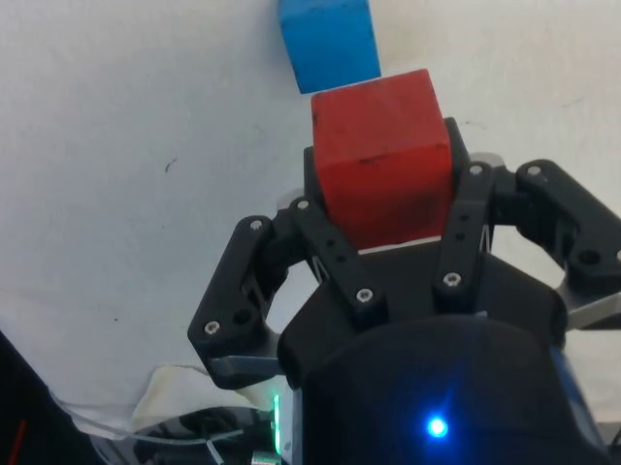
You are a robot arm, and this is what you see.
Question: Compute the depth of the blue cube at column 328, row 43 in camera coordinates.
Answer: The distance between the lens and the blue cube at column 328, row 43 is 0.334 m.

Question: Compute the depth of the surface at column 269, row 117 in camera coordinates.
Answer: The distance between the lens and the surface at column 269, row 117 is 0.426 m.

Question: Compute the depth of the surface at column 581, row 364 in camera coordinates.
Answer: The distance between the lens and the surface at column 581, row 364 is 0.673 m.

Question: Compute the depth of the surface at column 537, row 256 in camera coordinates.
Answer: The distance between the lens and the surface at column 537, row 256 is 0.541 m.

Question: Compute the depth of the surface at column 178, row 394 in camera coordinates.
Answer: The distance between the lens and the surface at column 178, row 394 is 0.682 m.

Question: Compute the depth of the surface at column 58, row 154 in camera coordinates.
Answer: The distance between the lens and the surface at column 58, row 154 is 0.446 m.

